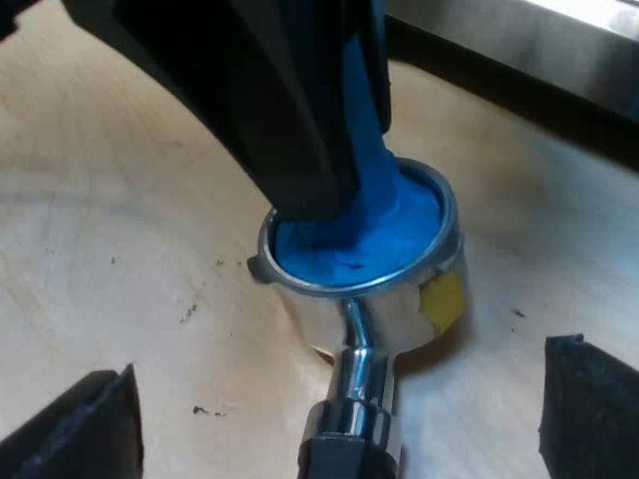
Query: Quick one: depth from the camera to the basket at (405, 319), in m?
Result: 0.179 metres.
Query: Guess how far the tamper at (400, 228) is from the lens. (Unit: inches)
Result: 7.1 inches.
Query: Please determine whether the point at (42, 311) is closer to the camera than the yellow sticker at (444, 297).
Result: No.
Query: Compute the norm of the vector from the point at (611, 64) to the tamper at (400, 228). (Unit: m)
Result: 0.106 metres.
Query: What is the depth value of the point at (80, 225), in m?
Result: 0.263 metres.
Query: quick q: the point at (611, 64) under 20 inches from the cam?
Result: Yes.
